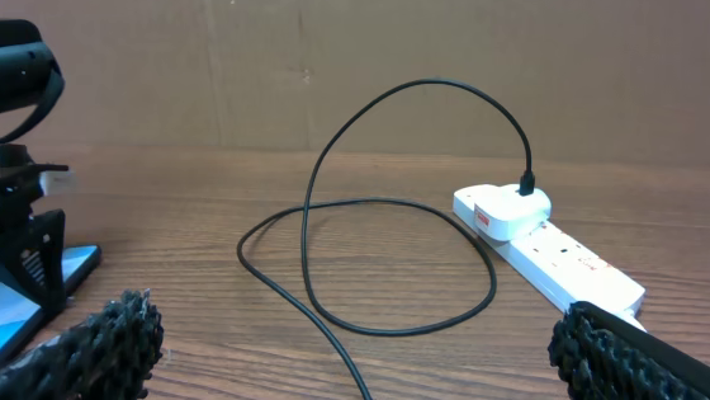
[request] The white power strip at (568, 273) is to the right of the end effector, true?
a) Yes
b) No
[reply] a)
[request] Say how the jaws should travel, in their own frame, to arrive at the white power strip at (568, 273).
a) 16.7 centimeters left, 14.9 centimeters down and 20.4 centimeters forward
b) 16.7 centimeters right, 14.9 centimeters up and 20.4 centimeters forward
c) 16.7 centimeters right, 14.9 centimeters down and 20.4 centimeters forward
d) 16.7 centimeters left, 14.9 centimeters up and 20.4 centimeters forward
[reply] c)
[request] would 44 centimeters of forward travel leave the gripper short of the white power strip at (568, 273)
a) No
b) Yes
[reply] a)
